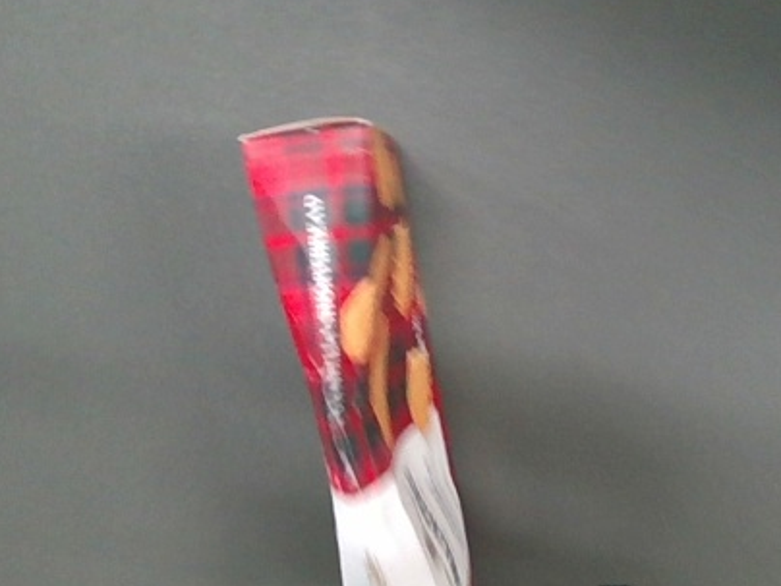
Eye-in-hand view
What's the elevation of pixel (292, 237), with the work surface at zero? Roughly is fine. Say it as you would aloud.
ten centimetres

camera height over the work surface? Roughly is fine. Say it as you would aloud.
thirty-five centimetres

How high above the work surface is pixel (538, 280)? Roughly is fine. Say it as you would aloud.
zero centimetres

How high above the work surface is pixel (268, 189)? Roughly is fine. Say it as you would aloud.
ten centimetres

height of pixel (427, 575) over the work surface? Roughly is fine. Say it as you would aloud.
ten centimetres

